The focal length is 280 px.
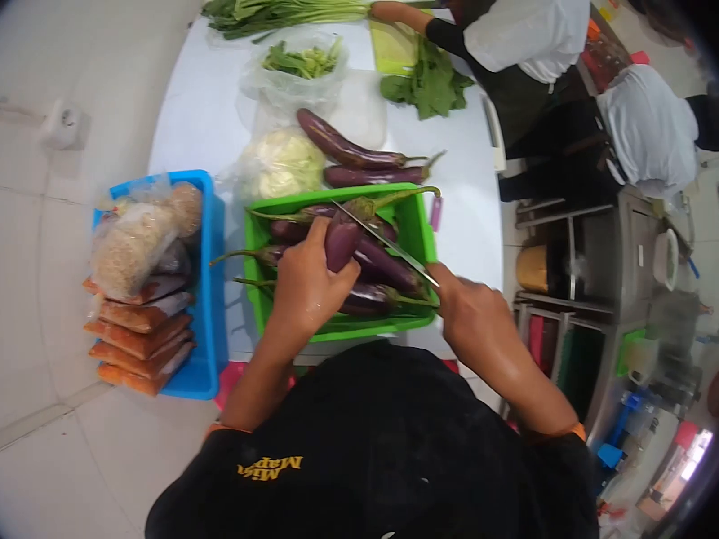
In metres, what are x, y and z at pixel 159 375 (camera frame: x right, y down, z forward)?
(-0.341, 0.185, 0.360)

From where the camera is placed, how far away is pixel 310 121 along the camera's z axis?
0.465m

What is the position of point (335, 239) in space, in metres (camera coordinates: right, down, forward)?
(-0.027, -0.033, 0.307)

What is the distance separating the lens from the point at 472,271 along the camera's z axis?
54.5 centimetres

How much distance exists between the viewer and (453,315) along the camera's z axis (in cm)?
27.8

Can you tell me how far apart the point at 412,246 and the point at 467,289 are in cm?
21.3

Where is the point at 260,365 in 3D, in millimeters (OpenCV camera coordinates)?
(-117, 115, 301)

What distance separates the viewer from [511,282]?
1.486m

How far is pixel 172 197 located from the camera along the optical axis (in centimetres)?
35.2

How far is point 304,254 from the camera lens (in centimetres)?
30.3

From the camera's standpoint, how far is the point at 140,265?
0.300m

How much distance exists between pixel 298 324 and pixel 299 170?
0.921 feet

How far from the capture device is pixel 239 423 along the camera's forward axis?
0.304m

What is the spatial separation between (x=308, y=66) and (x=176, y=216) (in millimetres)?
402

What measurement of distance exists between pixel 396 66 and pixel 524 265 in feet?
4.303

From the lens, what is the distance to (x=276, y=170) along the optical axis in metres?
0.428

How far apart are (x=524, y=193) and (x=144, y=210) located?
72.99 inches

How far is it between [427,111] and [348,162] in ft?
0.817
